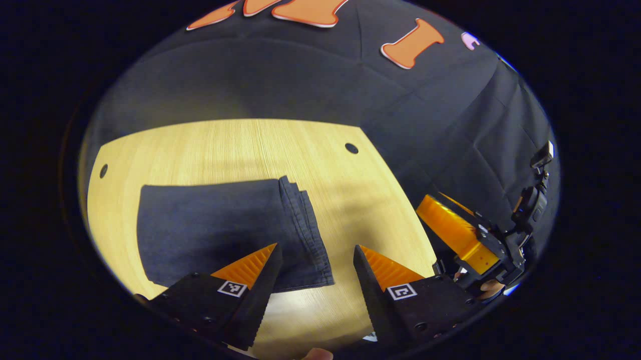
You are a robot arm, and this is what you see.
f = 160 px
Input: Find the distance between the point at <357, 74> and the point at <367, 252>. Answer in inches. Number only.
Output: 16.1
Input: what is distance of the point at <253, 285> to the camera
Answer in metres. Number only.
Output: 0.077
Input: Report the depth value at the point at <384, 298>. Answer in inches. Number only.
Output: 2.4
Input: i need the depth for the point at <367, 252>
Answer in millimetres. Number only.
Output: 123
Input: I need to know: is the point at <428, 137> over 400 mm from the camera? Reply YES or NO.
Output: YES
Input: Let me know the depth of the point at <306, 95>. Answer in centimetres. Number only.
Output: 35.9
